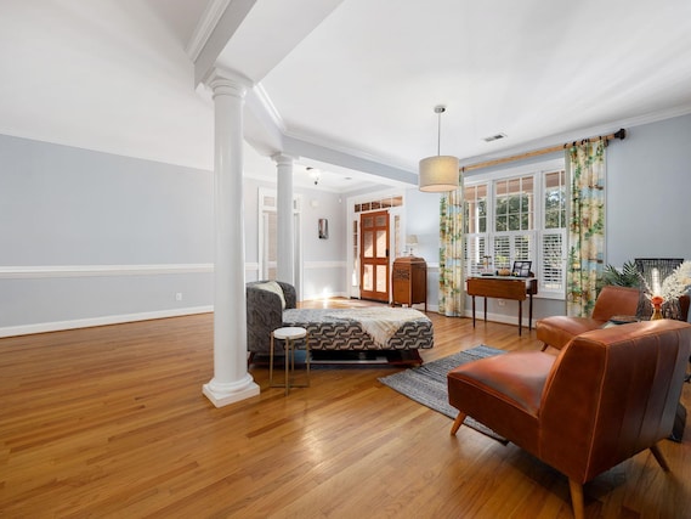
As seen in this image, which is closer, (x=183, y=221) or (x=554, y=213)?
(x=554, y=213)

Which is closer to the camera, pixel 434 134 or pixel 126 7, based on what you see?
pixel 126 7

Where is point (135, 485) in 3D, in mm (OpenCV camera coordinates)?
(-1044, 1121, 1531)

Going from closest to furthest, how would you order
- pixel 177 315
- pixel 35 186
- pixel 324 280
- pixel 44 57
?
pixel 44 57
pixel 35 186
pixel 177 315
pixel 324 280

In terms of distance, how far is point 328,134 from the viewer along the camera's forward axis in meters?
4.11

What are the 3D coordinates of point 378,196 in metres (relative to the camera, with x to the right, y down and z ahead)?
(0.71, -1.38, 6.79)

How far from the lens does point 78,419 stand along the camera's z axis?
210 centimetres

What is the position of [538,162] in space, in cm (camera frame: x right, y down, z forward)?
(274, -138, 444)

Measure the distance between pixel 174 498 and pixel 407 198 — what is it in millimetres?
5647

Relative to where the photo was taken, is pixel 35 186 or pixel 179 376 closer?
pixel 179 376

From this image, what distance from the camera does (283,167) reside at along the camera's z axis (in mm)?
4159

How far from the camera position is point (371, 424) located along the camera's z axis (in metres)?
2.07

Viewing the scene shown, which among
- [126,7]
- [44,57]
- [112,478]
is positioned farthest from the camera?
[44,57]

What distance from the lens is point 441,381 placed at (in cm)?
271

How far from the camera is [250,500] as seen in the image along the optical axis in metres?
1.45

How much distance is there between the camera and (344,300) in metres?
7.03

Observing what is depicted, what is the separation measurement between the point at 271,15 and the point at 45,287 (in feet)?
15.4

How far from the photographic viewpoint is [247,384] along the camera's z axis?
243 cm

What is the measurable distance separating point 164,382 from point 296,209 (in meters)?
4.68

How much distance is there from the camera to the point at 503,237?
4.86 metres

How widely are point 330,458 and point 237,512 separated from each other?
1.74ft

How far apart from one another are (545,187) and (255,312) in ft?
14.1

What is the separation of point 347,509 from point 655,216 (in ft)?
14.4
